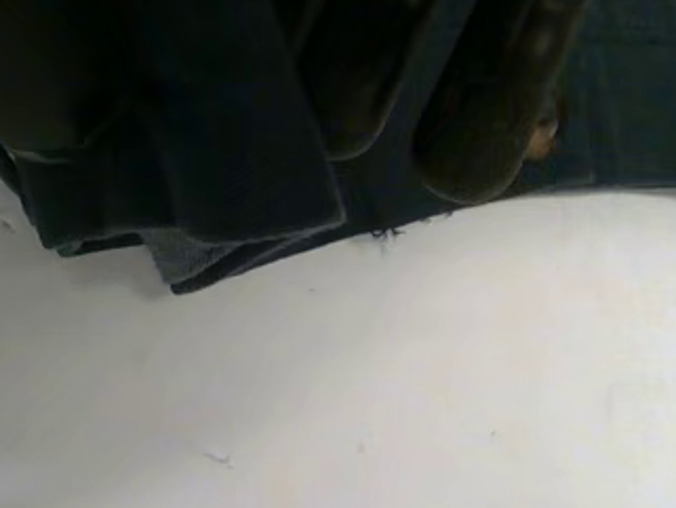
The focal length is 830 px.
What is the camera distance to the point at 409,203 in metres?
0.190

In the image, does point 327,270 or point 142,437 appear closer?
point 142,437

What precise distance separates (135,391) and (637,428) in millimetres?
141

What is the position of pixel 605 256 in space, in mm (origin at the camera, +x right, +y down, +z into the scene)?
(68, 0, 229)

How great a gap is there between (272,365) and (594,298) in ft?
0.319

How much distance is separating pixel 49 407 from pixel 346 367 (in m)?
0.064

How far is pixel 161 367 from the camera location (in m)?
0.154

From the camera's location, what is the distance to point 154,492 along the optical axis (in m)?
0.153

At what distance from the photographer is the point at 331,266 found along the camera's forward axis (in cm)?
17.8

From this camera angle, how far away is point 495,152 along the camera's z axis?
120mm

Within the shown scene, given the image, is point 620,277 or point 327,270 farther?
point 620,277

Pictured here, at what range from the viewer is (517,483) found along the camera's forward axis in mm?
207

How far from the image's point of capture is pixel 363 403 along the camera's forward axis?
0.181m

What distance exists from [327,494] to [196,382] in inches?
1.50

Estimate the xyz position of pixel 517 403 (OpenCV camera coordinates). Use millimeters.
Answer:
(41, 35, 208)

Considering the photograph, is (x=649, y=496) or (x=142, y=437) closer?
(x=142, y=437)

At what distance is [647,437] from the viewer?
9.25 inches
